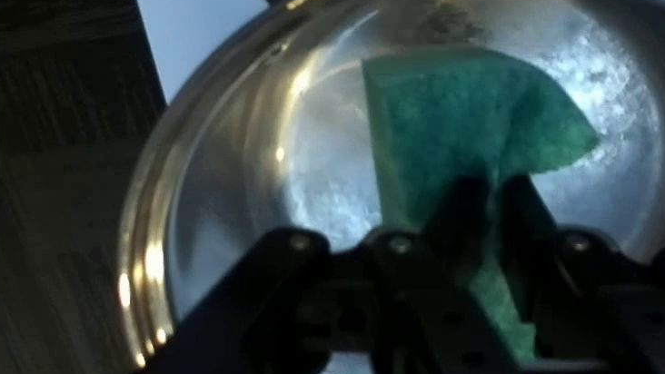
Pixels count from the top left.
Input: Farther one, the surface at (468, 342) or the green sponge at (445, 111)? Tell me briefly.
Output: Looks like the green sponge at (445, 111).
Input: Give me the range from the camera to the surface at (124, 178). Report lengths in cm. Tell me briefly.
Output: Looks like 97.8 cm.
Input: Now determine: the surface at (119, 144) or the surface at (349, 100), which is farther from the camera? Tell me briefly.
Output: The surface at (119, 144), by depth.
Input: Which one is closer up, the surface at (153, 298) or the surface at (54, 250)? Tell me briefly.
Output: The surface at (153, 298) is closer to the camera.
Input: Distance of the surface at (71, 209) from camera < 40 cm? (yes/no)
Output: no
